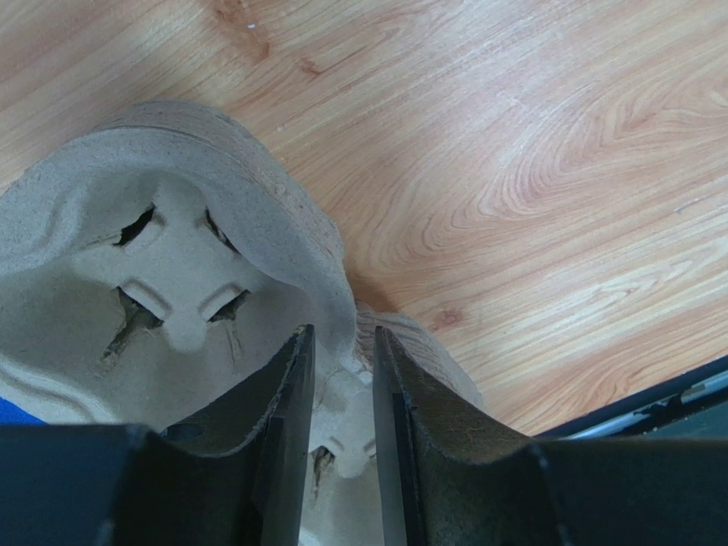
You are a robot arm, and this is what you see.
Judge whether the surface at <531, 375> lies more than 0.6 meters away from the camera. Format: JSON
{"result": false}
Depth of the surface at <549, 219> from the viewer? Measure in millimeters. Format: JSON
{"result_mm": 244}
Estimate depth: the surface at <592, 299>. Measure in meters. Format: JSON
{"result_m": 0.271}
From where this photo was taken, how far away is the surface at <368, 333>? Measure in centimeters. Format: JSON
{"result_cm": 18.2}
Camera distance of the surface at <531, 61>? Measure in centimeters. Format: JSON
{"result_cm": 20.6}
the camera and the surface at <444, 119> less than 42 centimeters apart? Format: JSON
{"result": true}
